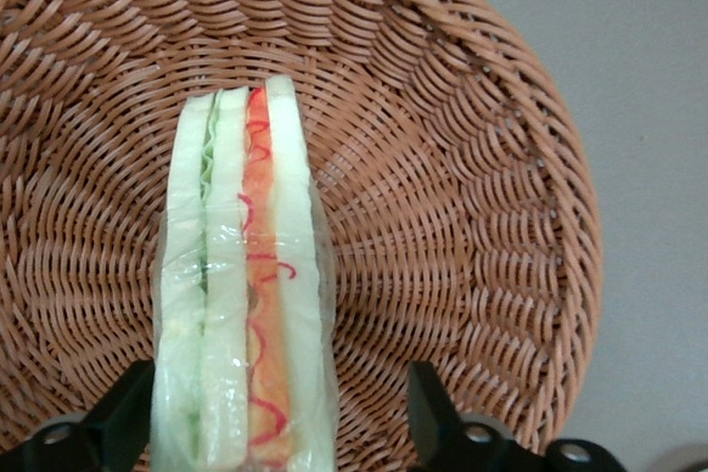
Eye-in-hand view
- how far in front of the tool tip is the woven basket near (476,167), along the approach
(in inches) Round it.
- Approx. 2in.
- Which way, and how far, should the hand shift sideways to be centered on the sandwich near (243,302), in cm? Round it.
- Should be 1cm to the left.
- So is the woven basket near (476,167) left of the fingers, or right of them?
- Confirmed: right.
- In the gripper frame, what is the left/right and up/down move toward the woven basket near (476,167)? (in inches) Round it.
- Shift 3in to the right and 3in up.
